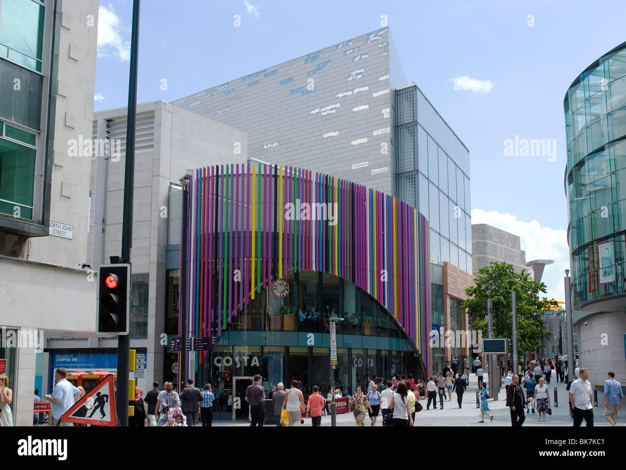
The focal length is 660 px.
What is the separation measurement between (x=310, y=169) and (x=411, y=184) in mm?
10581

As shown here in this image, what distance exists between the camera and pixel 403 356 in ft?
126

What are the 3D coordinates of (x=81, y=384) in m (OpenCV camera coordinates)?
(-9.54, 6.14, 27.24)

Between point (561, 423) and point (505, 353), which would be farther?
point (505, 353)

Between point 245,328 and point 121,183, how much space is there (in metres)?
11.4

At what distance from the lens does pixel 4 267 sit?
15606 mm

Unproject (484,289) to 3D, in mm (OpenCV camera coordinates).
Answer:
(13048, 4175, 50565)

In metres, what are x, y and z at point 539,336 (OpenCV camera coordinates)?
(16.41, 7.35, 48.20)

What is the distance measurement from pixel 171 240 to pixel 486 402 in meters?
18.5

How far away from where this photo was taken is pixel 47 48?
57.4 feet

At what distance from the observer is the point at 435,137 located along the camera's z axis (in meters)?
61.8

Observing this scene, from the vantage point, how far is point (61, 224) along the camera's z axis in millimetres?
18263

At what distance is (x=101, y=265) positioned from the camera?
10.4m

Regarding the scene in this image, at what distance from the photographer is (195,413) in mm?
18304

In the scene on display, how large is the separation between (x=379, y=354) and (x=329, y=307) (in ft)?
16.7

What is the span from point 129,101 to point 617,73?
27.5 m

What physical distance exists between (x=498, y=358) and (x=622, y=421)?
37.1 meters

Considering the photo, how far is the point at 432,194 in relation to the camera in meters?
59.4

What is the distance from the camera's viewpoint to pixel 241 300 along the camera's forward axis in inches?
1199
